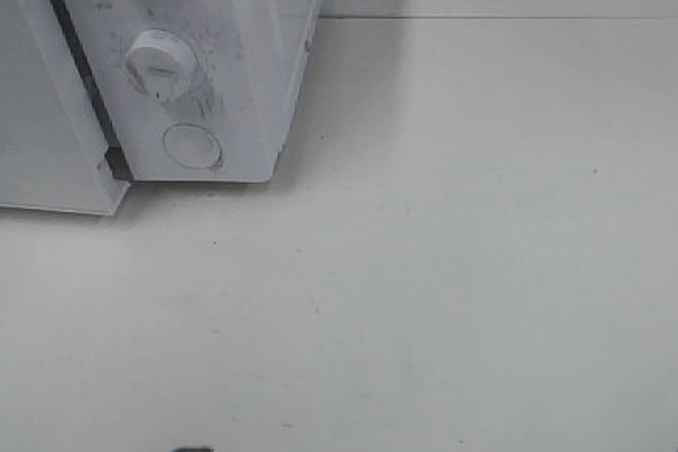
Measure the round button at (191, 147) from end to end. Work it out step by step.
Real size ≈ 3.4 cm
Edge pixels: (165, 147), (220, 147)
Size in the image = 220 − 165 = 55 px
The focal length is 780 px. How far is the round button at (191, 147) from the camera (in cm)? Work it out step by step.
Distance = focal length × real size / size in the image = 780 × 3.4 / 55 = 48.2 cm
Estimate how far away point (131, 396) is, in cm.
41.5
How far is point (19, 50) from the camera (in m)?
0.440
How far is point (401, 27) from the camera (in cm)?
67.1
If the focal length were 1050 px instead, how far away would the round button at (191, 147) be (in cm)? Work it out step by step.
Distance = focal length × real size / size in the image = 1050 × 3.4 / 55 = 64.9 cm
